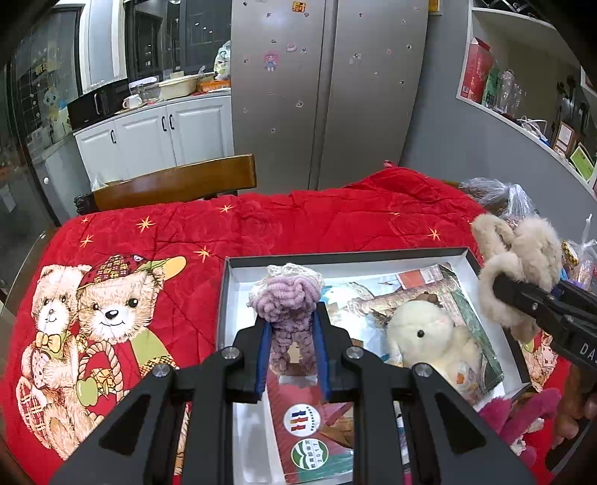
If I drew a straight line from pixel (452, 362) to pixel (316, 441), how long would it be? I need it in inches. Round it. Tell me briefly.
Straight-line distance, pixel (452, 362) to pixel (316, 441): 5 inches.
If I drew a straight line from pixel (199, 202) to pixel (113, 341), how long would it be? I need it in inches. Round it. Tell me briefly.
Straight-line distance, pixel (199, 202) to pixel (113, 341): 10 inches.
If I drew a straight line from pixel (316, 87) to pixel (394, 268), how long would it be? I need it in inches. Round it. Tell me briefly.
Straight-line distance, pixel (316, 87) to pixel (394, 268): 37 inches.
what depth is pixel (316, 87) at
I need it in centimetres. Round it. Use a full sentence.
Relative to the camera, pixel (316, 87) sits at a depth of 82 centimetres.
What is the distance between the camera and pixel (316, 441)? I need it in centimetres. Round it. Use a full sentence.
Pixel (316, 441) has a depth from the camera of 13 centimetres.
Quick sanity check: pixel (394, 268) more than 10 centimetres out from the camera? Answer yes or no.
Yes
